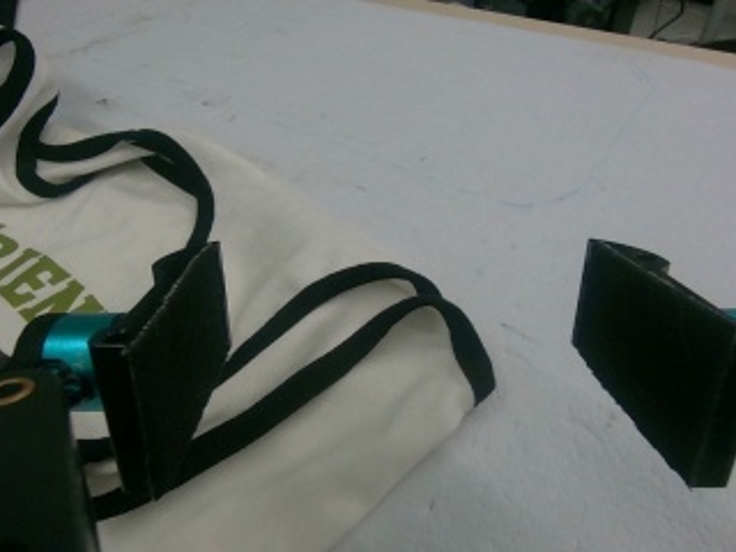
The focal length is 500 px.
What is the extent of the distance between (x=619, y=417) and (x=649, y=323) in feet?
0.267

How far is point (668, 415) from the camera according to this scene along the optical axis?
8.5 cm

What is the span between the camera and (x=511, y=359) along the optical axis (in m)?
0.172

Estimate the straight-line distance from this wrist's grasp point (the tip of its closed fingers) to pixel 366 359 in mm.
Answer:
60

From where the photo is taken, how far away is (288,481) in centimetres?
14.3

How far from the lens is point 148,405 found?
73mm

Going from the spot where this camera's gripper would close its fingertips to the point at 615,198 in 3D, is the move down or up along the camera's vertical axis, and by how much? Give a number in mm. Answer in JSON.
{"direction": "up", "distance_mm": 44}

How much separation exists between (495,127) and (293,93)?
0.426 ft

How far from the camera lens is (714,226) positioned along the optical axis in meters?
0.215

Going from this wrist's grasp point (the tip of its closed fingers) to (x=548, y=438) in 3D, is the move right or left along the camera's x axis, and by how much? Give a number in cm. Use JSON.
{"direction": "right", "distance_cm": 4.9}

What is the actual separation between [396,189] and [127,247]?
0.414 ft

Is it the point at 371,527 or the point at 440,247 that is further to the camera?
the point at 440,247

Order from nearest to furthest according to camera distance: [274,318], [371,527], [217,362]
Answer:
[217,362] → [371,527] → [274,318]

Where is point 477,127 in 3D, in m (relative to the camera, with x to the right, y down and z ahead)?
(0.061, -0.083, 0.281)

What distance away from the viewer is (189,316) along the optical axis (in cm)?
9.1

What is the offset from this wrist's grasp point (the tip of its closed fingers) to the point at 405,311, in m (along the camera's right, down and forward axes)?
(0.008, 0.004, 0.065)

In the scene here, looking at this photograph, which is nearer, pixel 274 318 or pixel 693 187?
pixel 274 318

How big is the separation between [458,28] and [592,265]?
33.5 cm

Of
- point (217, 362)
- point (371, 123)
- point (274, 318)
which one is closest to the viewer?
point (217, 362)

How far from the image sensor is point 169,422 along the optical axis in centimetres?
8.0

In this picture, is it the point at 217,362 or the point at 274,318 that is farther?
the point at 274,318

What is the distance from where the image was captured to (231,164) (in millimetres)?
249

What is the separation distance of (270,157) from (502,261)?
136 millimetres

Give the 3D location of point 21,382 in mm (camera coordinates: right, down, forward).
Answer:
(-47, 14, 65)

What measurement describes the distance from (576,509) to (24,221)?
25.8cm

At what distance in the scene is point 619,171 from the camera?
0.808 ft

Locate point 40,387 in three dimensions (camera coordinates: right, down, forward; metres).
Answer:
(-0.043, 0.015, 0.064)
